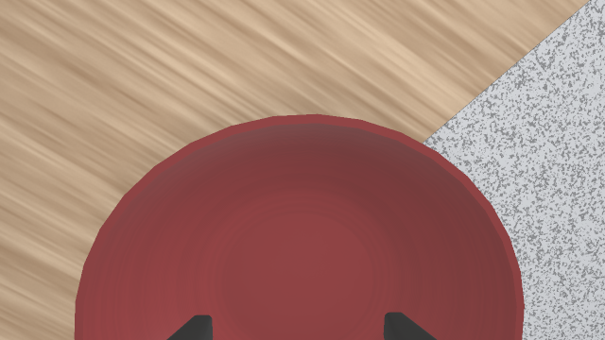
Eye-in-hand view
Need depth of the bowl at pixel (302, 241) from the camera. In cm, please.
19.4 cm

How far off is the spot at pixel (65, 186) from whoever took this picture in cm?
18.7 cm

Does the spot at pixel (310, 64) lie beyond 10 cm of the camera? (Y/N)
Y

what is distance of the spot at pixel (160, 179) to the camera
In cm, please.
14.4 cm

